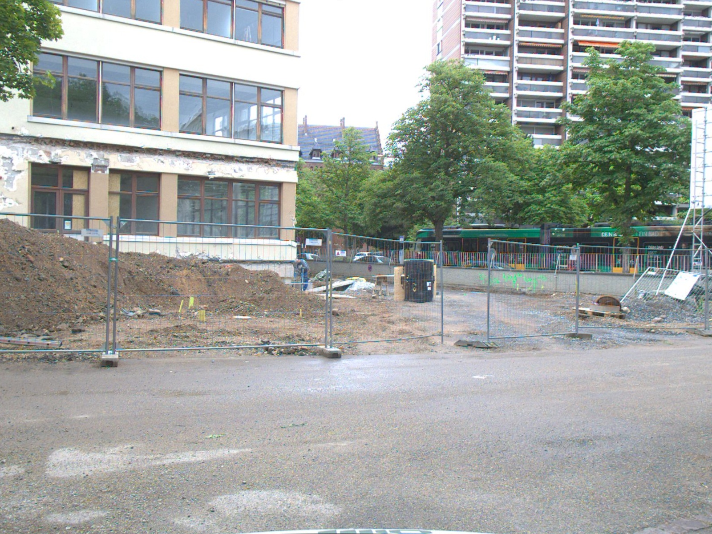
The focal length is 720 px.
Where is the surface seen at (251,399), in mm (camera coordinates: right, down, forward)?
(-1195, 1446, 8189)

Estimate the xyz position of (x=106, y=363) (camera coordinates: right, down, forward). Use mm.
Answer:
(-3496, 1290, 9976)

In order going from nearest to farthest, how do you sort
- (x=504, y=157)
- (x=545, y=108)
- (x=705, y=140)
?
(x=705, y=140), (x=504, y=157), (x=545, y=108)

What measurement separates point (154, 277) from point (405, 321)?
22.8ft

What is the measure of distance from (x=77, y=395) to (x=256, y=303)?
12.2 m

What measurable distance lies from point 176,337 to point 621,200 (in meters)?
27.2

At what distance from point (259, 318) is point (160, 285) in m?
3.69

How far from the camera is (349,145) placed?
5272cm

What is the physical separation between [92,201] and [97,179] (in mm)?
882

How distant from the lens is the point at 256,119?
32684 mm

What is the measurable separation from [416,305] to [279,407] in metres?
16.6

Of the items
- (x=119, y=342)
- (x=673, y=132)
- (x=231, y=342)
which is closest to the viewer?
(x=119, y=342)

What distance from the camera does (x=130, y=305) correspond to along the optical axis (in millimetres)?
17233

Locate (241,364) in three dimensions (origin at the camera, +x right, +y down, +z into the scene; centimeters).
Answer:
(-170, 137, 1060)

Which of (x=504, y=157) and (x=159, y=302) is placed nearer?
(x=159, y=302)

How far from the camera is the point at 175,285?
64.4 ft

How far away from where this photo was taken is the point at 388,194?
1718 inches

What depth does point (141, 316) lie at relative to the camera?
16.7 meters

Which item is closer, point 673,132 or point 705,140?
point 705,140

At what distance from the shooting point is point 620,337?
16044mm

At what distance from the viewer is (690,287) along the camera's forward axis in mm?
24312

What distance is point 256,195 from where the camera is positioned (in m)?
32.9

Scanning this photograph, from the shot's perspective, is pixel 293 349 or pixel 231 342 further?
pixel 231 342
